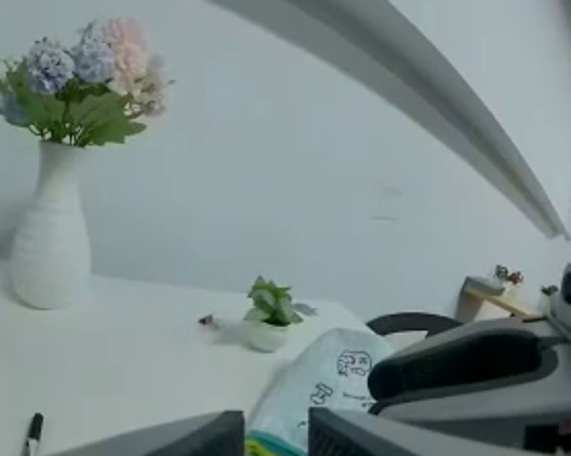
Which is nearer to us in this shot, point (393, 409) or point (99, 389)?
point (393, 409)

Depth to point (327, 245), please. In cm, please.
roughly 94.9 centimeters

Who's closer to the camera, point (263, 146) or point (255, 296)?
point (255, 296)

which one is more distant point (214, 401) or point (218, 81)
point (218, 81)

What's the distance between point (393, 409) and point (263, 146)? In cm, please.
roughly 69.2 centimeters

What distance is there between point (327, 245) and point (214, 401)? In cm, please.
roughly 72.4 centimeters

